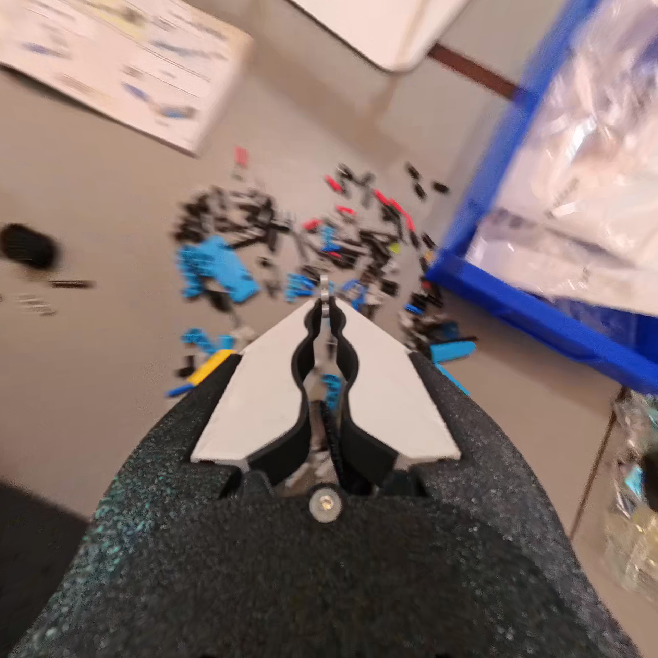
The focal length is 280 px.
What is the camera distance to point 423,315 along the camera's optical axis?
9.68 inches

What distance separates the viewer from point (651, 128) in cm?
17.5

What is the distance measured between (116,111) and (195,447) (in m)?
0.313

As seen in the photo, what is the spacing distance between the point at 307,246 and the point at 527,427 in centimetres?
25.2

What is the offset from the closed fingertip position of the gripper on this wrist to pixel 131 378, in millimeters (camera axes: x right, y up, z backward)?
(-160, -56, -72)

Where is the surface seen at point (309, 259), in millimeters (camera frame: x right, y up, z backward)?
(-17, 61, -241)

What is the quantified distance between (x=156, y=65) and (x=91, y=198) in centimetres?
13.1

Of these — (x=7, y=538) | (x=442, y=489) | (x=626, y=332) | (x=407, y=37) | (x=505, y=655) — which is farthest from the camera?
(x=407, y=37)

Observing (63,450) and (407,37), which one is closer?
(63,450)

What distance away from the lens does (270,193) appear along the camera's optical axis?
246 mm

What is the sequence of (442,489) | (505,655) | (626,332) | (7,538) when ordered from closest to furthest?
(505,655)
(442,489)
(7,538)
(626,332)

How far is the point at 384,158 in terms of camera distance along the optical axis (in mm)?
256

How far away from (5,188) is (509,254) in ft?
1.355

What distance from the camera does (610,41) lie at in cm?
19.2

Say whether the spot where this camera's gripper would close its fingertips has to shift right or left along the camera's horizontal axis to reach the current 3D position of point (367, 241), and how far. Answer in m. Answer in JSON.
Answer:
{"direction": "right", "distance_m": 0.035}

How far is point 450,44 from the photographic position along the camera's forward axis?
0.886 ft

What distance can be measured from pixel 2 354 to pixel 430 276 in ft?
1.126

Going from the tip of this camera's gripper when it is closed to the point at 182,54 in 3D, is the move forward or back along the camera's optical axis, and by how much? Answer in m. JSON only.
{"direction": "forward", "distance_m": 0.094}

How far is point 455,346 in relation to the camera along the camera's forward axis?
0.239m

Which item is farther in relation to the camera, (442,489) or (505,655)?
(442,489)

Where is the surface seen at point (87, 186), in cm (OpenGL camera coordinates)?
(-20.5, 12.0, -23.4)

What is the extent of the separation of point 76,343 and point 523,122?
13.62 inches

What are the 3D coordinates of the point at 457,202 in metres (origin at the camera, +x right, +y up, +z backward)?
(0.119, 0.119, -0.258)

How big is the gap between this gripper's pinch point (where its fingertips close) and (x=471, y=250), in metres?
0.153

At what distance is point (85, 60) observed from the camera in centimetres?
23.2

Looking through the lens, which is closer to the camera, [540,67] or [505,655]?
[505,655]

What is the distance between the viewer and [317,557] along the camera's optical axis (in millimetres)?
45
